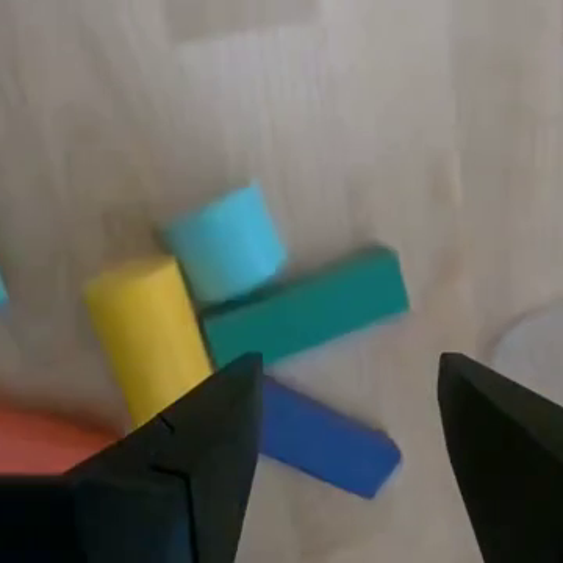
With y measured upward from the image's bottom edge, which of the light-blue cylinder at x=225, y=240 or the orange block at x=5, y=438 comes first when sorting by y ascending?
the orange block
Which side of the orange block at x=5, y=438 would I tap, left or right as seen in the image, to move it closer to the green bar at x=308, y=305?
left
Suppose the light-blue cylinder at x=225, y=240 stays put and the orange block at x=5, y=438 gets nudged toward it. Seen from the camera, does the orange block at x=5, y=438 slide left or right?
right
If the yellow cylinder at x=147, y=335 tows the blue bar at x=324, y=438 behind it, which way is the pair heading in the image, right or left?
left
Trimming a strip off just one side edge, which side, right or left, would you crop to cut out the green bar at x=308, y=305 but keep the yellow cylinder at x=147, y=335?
right
